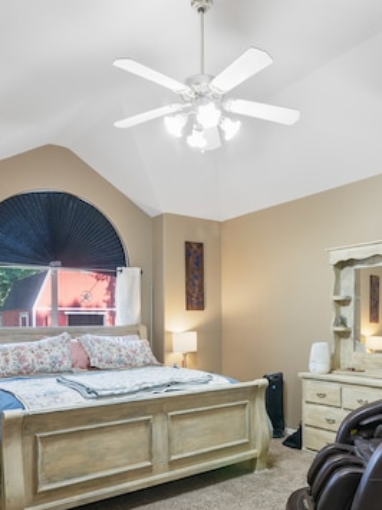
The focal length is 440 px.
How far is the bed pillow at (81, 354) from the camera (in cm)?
416.4
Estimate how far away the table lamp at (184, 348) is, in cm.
480.5
